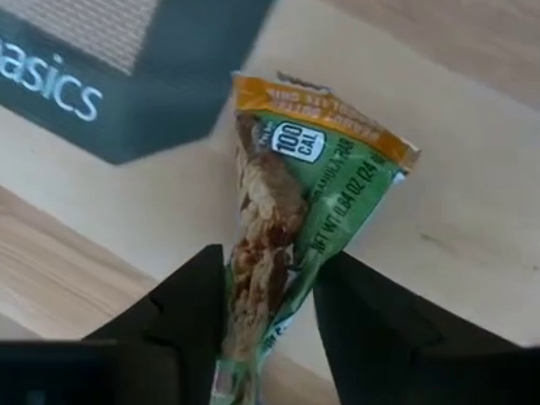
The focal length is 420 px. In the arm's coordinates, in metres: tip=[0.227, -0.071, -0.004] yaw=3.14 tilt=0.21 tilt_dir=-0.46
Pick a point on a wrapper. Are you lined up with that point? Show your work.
Wrapper: at (261, 284)
Where the gripper would land: (271, 264)
Gap right in the image ≈ 0.000 m
Gap up in the image ≈ 0.002 m
Image right, in the arm's axes = (cos(yaw), sin(yaw)) = (cos(3.14), sin(3.14)) = (-1.000, 0.002)
Image up, in the arm's axes = (-sin(yaw), cos(yaw)) = (-0.002, -1.000)
Move = gap right · image right + gap up · image up = 0.000 · (-1.000, 0.002) + 0.002 · (-0.002, -1.000) = (0.000, -0.002) m
Goal = tip + move = (0.227, -0.071) + (0.000, -0.002) = (0.227, -0.073) m
Length of the move = √(0.000² + (-0.002)²) = 0.002 m
Lined up (within 0.02 m)? 0.002 < 0.02, so yes
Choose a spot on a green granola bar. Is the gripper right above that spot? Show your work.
Green granola bar: at (301, 193)
Where the gripper would land: (271, 264)
Gap right in the image ≈ 0.007 m
Gap up in the image ≈ 0.022 m
Image right, in the arm's axes = (cos(yaw), sin(yaw)) = (cos(3.14), sin(3.14)) = (-1.000, 0.002)
Image up, in the arm's axes = (-sin(yaw), cos(yaw)) = (-0.002, -1.000)
Move = gap right · image right + gap up · image up = 0.007 · (-1.000, 0.002) + 0.022 · (-0.002, -1.000) = (-0.007, -0.022) m
Goal = tip + move = (0.227, -0.071) + (-0.007, -0.022) = (0.220, -0.093) m
Length of the move = √((-0.007)² + (-0.022)²) = 0.023 m
Lined up (within 0.02 m)? 0.023 ≥ 0.02, so no
